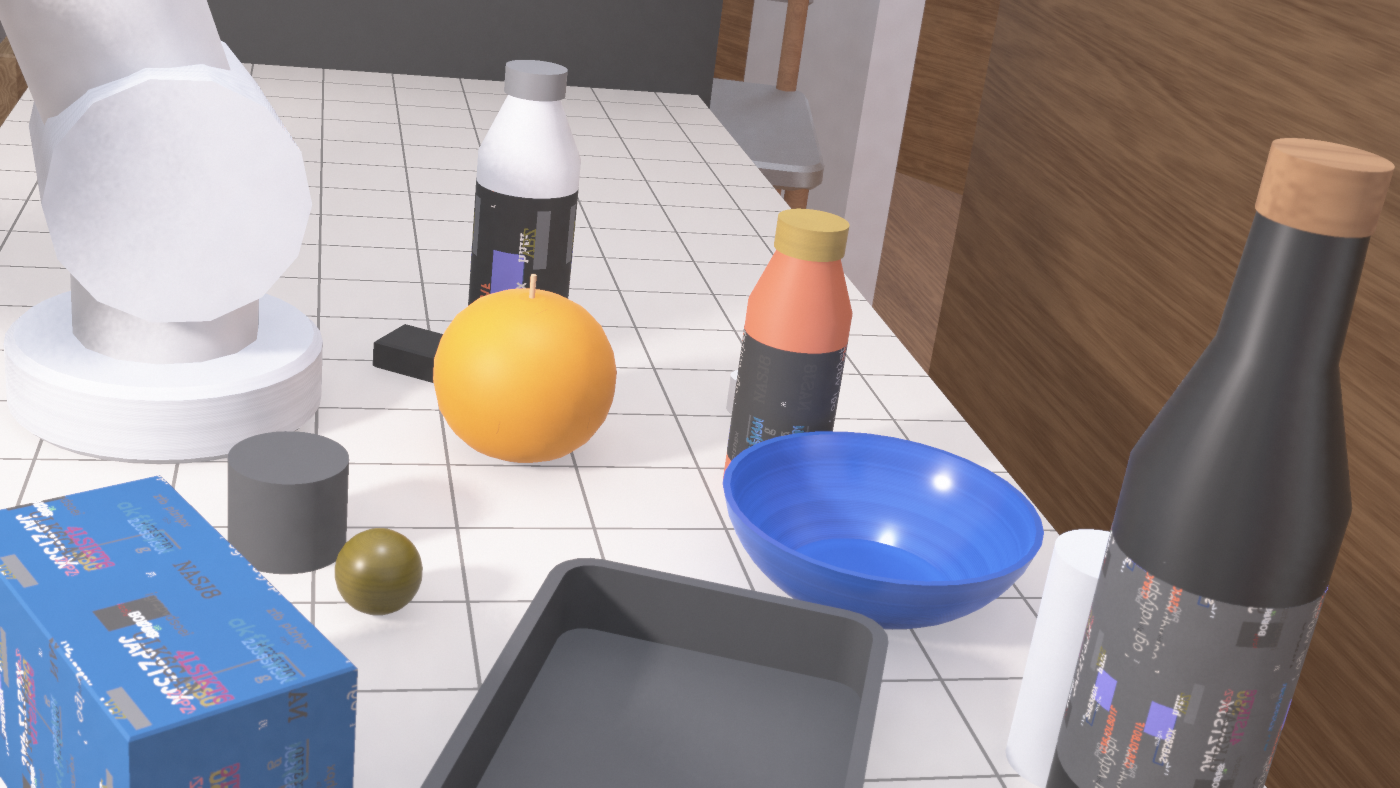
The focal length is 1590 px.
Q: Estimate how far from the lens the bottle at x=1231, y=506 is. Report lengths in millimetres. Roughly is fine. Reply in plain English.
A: The depth is 414 mm.
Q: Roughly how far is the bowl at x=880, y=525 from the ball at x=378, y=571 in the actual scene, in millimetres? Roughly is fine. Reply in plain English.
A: ~219 mm
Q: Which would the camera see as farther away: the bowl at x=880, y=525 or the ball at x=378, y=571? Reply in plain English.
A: That would be the bowl.
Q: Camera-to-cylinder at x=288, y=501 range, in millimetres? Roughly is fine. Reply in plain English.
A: I'd say 583 mm.
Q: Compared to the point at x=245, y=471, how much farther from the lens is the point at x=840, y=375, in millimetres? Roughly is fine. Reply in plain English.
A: The gap is 94 mm.
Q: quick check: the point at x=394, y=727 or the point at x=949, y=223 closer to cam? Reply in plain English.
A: Going with the point at x=394, y=727.
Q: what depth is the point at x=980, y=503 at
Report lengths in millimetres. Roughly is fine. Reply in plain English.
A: Looks like 657 mm.
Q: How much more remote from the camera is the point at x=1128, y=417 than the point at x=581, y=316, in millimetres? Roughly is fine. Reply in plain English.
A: Something like 507 mm.
